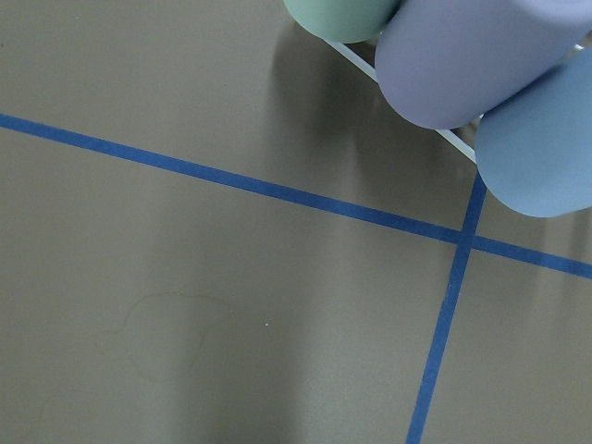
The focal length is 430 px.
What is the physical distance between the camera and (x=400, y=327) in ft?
1.02

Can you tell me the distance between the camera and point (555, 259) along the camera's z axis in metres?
0.30

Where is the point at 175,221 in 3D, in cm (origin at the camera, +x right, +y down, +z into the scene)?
(-9.1, 0.1, 32.0)

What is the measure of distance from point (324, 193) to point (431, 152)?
0.274 feet

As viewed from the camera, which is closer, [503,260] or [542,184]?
[542,184]

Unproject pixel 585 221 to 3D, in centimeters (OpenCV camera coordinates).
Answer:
(20.7, 0.1, 30.3)

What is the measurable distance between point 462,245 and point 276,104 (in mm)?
170

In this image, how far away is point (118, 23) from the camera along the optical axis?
325 millimetres

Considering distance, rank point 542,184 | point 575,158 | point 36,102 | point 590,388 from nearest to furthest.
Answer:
point 575,158
point 542,184
point 590,388
point 36,102

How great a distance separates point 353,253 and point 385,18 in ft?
0.51

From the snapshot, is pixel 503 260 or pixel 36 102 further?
pixel 36 102

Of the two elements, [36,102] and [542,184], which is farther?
[36,102]

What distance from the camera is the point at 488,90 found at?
0.20 meters

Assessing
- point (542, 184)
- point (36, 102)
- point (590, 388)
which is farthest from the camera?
point (36, 102)

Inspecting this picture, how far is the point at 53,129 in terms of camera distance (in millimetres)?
326

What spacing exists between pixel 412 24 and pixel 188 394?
0.29 metres

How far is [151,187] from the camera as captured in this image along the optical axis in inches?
12.66

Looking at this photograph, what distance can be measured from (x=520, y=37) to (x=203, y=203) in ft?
0.74

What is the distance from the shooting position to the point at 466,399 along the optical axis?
0.31 m

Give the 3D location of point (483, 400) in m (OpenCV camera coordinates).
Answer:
(0.134, 0.129, 0.306)

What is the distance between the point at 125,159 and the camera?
12.73 inches

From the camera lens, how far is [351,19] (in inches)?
9.41

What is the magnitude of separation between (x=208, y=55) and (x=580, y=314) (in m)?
0.33
